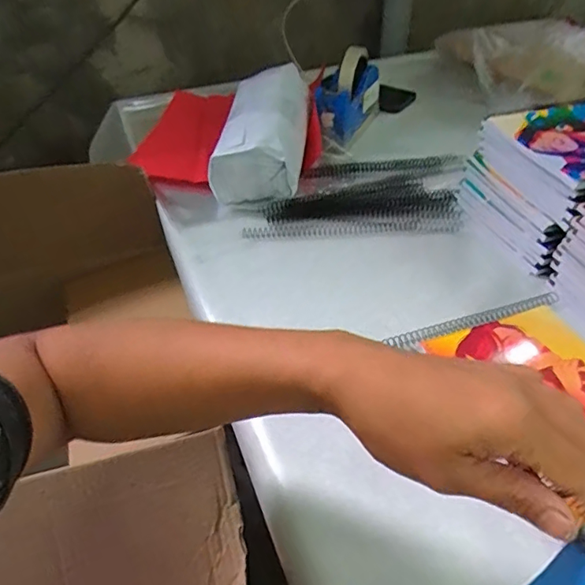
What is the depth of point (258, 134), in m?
0.64
